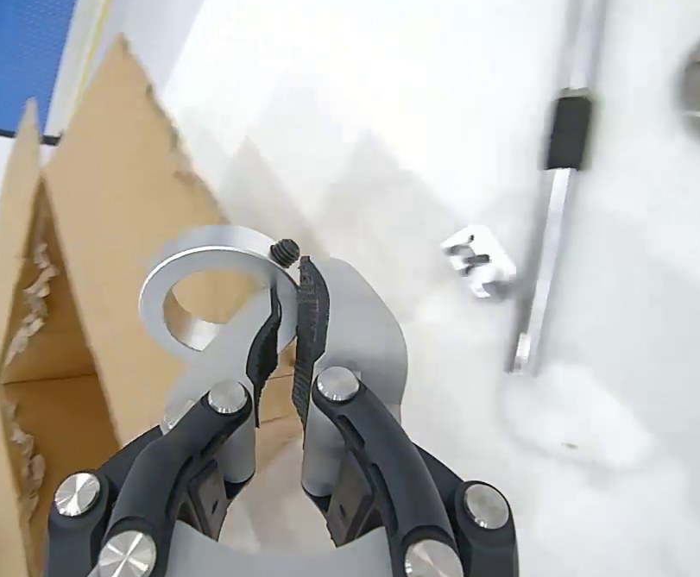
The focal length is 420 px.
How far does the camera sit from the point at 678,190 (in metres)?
0.19

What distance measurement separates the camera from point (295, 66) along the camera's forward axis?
0.33 metres

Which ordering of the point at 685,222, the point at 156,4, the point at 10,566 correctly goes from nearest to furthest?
the point at 685,222 → the point at 10,566 → the point at 156,4

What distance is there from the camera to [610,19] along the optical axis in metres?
0.20

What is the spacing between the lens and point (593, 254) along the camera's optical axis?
206 mm

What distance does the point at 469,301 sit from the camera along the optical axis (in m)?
0.25

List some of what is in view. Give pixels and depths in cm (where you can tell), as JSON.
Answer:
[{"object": "small metal block", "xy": [476, 261], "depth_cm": 24.1}, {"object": "long metal rod", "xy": [562, 133], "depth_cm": 19.9}, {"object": "metal ring", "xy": [213, 245]}]

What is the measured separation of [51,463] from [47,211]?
0.938 feet

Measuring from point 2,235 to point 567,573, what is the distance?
539 millimetres

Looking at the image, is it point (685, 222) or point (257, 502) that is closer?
point (685, 222)

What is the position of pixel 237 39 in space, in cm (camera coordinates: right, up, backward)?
(-11.2, 24.1, -38.3)

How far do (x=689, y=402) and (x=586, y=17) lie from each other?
0.574ft

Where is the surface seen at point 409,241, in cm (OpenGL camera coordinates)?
(3.3, 2.9, -26.9)

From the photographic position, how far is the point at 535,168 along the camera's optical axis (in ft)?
0.73

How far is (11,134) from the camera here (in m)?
2.49

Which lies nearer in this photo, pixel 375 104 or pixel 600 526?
pixel 600 526

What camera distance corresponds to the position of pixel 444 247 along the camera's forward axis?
0.834 feet
